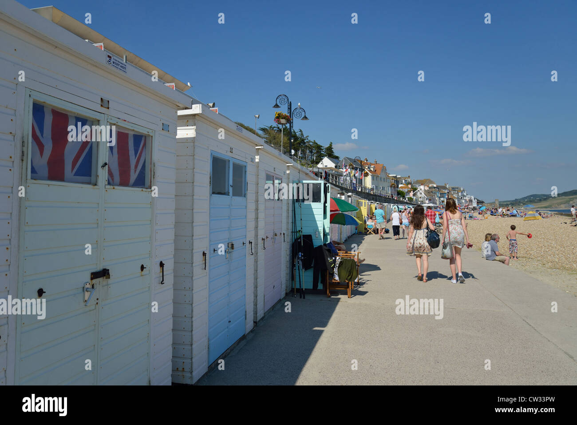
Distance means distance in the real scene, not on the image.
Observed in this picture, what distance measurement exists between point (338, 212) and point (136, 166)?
24.1 feet

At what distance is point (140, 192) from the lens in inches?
131

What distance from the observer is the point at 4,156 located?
6.89 feet

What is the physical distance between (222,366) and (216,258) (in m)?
1.37

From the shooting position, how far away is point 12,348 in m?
2.14

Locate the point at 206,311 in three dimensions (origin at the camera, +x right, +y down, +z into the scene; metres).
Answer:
(-0.99, 1.19, 4.46)

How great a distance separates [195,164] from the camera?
4180 millimetres

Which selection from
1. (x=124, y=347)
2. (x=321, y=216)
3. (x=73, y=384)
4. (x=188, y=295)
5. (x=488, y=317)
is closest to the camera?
(x=73, y=384)

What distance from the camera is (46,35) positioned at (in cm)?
226

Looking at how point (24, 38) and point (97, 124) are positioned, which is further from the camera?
point (97, 124)

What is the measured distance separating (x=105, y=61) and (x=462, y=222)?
8813 millimetres

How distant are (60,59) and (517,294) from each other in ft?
30.7

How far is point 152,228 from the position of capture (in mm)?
3531

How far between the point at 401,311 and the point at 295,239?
2.83 metres

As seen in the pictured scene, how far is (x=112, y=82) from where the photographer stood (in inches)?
117

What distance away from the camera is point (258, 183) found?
21.3 ft

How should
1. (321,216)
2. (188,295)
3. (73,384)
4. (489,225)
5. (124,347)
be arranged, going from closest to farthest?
(73,384) → (124,347) → (188,295) → (321,216) → (489,225)

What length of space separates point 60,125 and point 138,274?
142 centimetres

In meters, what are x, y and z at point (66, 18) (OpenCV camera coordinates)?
(-1.96, -1.71, 3.25)

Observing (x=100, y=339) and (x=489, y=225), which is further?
(x=489, y=225)

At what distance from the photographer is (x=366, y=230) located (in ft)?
85.9

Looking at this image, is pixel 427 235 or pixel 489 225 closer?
pixel 427 235

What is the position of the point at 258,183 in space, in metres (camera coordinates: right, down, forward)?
(-0.53, -0.52, 6.50)
